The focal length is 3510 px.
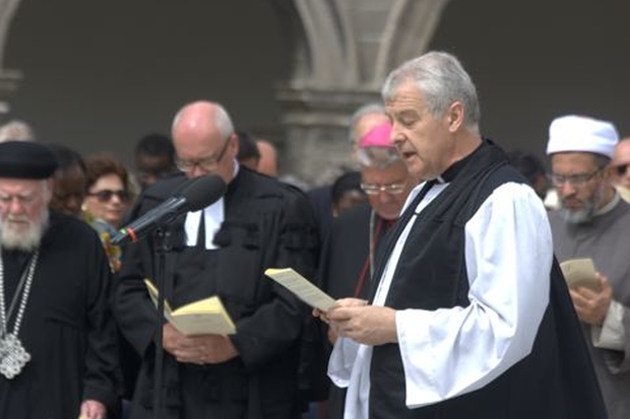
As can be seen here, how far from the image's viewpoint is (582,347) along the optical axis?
403 inches

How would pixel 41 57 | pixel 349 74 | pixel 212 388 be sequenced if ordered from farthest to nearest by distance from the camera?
pixel 41 57 → pixel 349 74 → pixel 212 388

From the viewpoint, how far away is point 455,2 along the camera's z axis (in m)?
32.1

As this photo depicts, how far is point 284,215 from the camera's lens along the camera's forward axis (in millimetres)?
13273

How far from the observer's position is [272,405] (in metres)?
13.0

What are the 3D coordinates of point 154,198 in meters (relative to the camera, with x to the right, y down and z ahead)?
(-0.61, -0.04, 13.30)

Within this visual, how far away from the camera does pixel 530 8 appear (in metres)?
32.1

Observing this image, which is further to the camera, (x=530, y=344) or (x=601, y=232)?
(x=601, y=232)

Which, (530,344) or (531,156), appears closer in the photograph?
(530,344)

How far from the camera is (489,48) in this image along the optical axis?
32.3 m

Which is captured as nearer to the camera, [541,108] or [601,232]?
[601,232]

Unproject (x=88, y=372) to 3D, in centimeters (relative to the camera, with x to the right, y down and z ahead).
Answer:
(-84, 61, 1309)

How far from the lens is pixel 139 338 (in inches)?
507

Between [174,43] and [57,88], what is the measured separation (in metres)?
1.25

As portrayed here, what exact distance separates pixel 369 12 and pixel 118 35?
5654mm

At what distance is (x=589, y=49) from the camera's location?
3225 cm

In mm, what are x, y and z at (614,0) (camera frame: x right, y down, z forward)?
(2734, -1912, 32032)

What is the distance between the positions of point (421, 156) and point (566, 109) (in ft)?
73.4

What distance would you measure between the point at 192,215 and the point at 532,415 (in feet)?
11.2

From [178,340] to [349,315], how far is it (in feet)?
8.02

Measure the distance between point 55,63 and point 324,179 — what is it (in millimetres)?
7252

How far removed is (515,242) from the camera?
9.70 metres

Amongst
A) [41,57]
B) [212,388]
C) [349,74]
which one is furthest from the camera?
[41,57]
